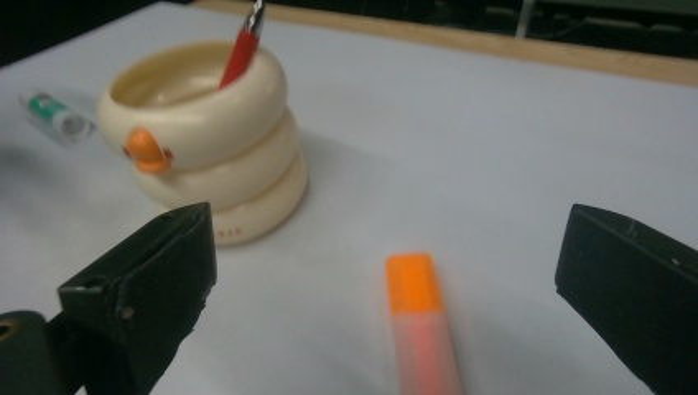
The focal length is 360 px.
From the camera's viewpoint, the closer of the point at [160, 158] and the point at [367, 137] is the point at [160, 158].
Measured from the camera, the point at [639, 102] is 29.5 centimetres away.
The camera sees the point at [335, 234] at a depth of 23.1 centimetres.
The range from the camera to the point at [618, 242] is 6.9 centimetres.
